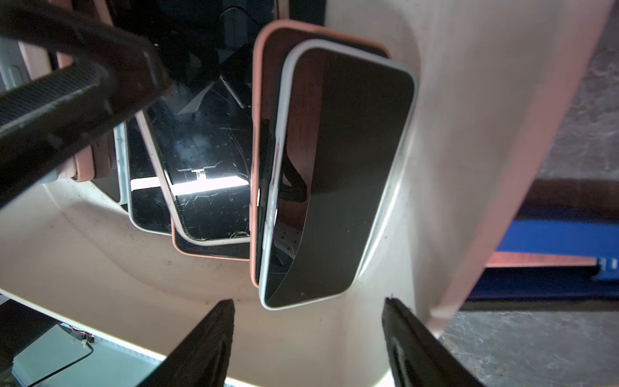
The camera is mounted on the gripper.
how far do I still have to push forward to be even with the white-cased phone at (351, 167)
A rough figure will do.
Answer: 2 inches.
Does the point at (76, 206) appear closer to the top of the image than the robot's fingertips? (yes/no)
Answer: Yes.
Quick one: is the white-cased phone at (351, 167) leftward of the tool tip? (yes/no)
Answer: No.
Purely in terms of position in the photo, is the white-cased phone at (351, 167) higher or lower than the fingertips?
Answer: Higher.
